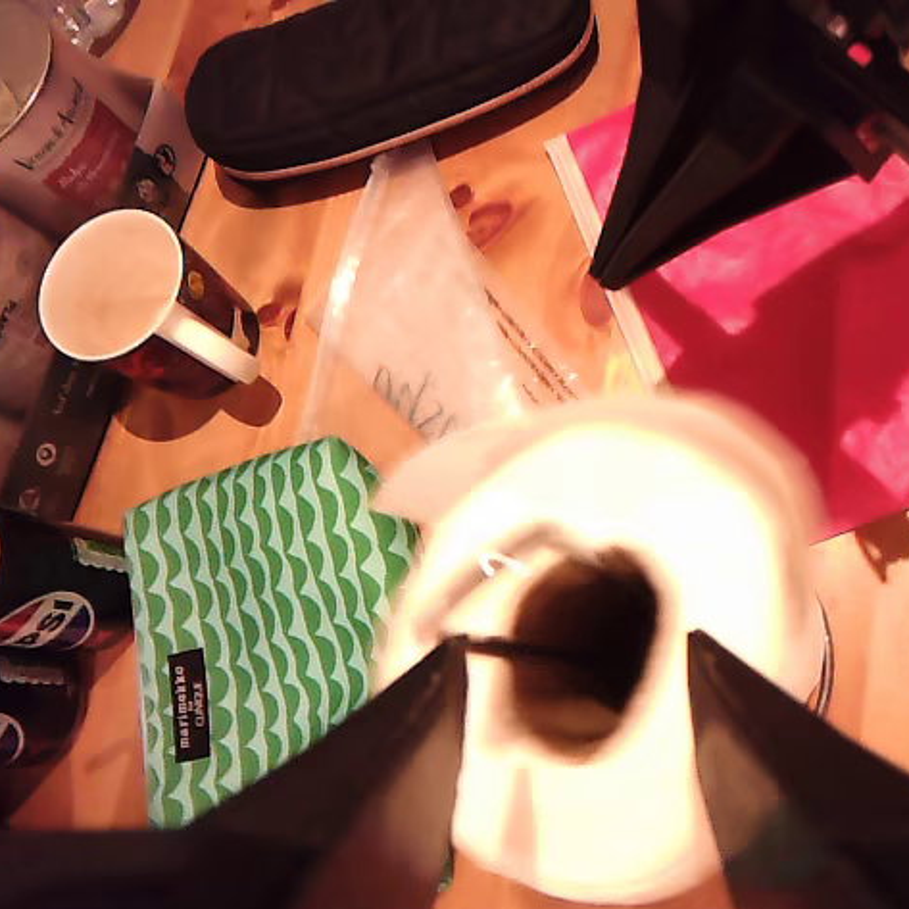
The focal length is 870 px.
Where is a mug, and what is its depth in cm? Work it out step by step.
Position in the image: (133, 302)
Endpoints: (132, 377), (181, 241)
Apparent size = √((181 - 132)² + (377 - 241)²) = 145 px
Physical size ≈ 7.3 cm
Depth = focal length · physical size / apparent size = 870 · 7.3 / 145 = 43.8 cm
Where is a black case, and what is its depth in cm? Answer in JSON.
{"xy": [343, 81], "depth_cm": 47.9}
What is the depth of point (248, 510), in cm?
42.5
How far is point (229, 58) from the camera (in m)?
0.500
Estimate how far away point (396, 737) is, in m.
0.103
